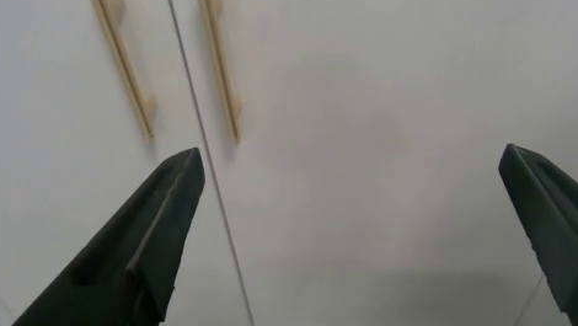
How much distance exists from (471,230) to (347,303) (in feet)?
0.729

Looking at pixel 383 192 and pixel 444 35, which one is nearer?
pixel 444 35

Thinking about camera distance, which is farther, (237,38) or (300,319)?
(300,319)

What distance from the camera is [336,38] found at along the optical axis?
1.055ft

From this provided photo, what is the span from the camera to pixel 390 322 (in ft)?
1.978

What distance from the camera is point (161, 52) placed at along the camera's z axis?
0.351 m

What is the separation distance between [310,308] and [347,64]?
0.398m

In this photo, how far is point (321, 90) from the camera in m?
0.354

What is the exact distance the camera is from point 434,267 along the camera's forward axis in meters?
0.499

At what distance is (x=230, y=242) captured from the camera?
51.1 cm

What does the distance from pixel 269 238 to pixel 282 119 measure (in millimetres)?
177

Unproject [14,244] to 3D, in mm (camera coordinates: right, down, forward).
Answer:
(-363, 108, 556)

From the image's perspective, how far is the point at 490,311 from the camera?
551 mm

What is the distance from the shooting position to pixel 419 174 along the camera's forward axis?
0.402m

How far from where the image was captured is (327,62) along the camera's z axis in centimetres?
33.6

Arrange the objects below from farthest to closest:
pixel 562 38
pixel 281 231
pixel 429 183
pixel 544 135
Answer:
pixel 281 231
pixel 429 183
pixel 544 135
pixel 562 38

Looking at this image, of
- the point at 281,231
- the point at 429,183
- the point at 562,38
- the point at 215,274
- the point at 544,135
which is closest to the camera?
the point at 562,38

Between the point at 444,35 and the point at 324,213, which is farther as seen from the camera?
the point at 324,213

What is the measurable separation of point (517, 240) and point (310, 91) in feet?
1.011

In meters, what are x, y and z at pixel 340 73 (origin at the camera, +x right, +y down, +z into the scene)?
(0.044, -0.076, 0.341)

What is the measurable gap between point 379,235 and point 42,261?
462 mm

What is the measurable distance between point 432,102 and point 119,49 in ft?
0.859

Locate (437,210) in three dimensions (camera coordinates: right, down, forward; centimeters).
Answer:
(16.5, 5.4, 43.3)
